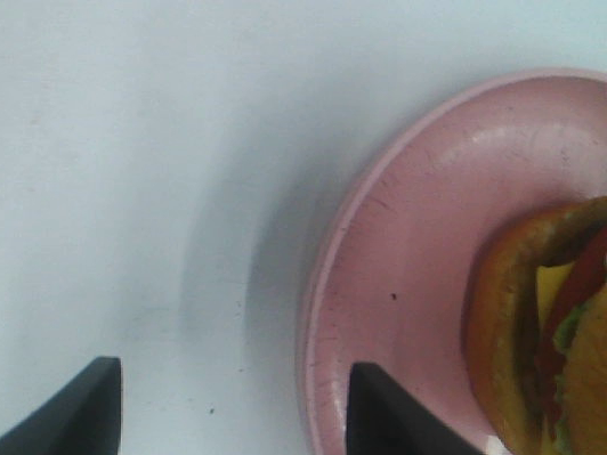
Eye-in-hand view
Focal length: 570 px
How far must I push the gripper forward so the fingertips line up with the pink plate seen at (390, 262)? Answer in cm. Digits only. 8.4
Is the burger seen at (550, 355) right of the gripper or left of it? right
Is the pink plate seen at (390, 262) on the gripper's right or left side? right
What is the projected distance from the fingertips to the burger seen at (550, 355) along the approach direction? Answer in cm. Digits only. 5.1
